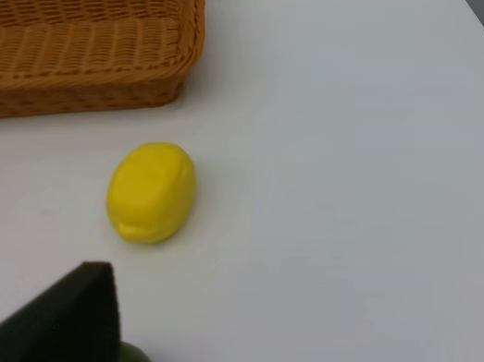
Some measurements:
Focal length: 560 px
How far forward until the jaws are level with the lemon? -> About 25.9 cm, forward only.
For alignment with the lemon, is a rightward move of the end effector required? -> no
